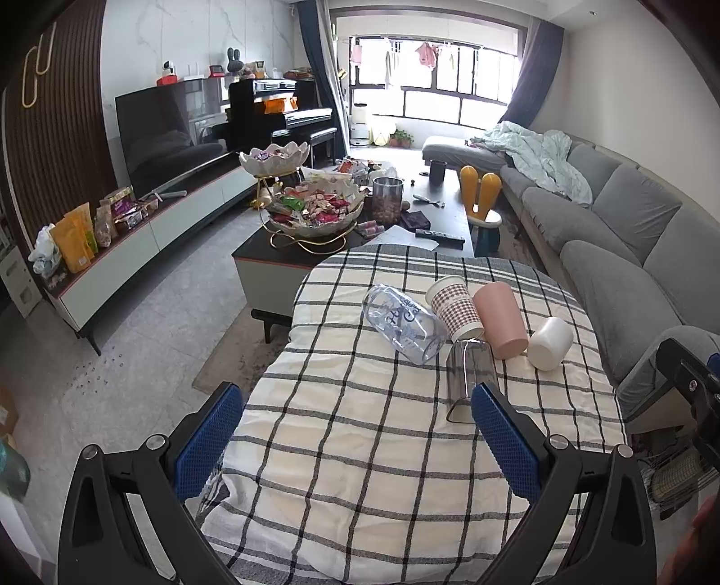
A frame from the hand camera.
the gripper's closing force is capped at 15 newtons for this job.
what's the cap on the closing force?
the closing force is capped at 15 newtons.
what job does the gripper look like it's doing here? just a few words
picking up or sorting cups
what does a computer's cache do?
it keeps often-used data close at hand so it can be fetched faster.
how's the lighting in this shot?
it's bright daylight, with the far window looking washed out.
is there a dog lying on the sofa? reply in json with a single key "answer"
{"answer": "no"}
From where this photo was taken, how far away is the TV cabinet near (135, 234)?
103.3 cm or so.
